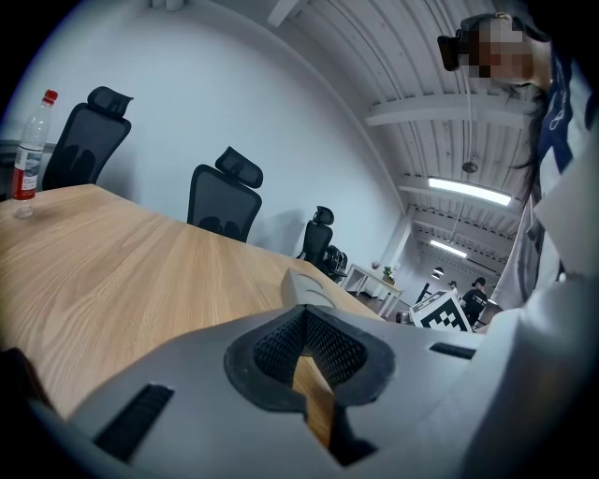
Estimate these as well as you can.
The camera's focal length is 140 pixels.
Report the depth value at the box at pixel (301, 283). Measure in feet. Reply in plain English.
The camera is 1.1 ft from the box at pixel (301, 283).
Camera distance of point (383, 235)? Measure in feet. Reply in plain English.
Estimated at 10.5 ft.
what is distance of point (277, 124) to the camera
Measure in feet. Reply in plain English.
Estimated at 4.0 ft.
